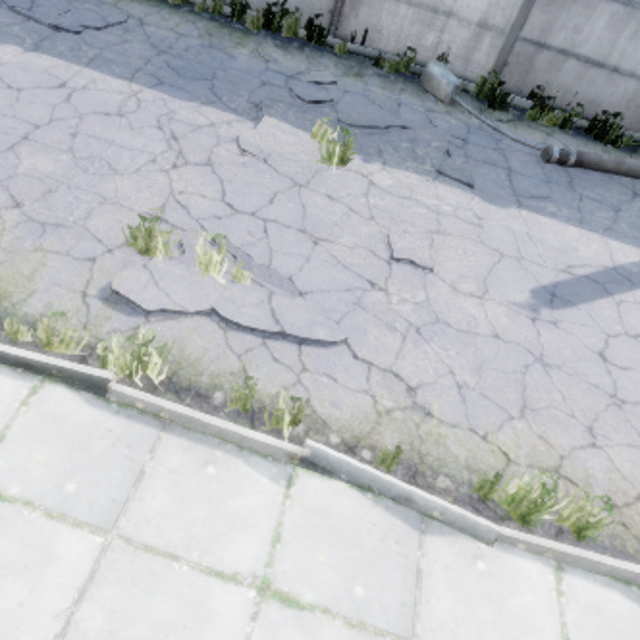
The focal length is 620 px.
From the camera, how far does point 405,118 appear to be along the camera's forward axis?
9.79m

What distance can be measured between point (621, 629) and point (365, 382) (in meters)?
2.51

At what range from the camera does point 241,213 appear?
22.2 ft

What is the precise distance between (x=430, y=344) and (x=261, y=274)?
5.77 ft

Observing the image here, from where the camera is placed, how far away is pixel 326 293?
6.13 metres

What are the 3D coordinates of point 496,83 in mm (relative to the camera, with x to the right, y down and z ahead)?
(2943, -3999, 11178)

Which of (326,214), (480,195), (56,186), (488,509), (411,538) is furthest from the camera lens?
(480,195)

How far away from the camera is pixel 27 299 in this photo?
497 centimetres

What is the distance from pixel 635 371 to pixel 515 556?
117 inches

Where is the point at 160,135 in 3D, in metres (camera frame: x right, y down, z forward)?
(-1.98, -2.24, 7.54)

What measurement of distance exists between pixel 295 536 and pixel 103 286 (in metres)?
2.79

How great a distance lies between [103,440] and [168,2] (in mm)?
9473

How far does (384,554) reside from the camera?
13.8ft

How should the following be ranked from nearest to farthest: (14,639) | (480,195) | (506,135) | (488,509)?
(14,639), (488,509), (480,195), (506,135)

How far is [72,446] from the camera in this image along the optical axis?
4.09 metres

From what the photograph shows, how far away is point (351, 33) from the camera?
37.9ft

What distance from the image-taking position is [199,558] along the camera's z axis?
3.78 metres

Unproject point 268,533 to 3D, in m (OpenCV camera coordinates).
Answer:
(-0.36, 1.44, 4.05)

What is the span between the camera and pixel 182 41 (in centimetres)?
989

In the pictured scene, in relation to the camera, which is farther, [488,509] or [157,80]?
[157,80]

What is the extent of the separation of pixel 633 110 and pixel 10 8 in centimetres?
1048

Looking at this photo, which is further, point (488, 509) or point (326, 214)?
point (326, 214)

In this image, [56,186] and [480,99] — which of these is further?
[480,99]
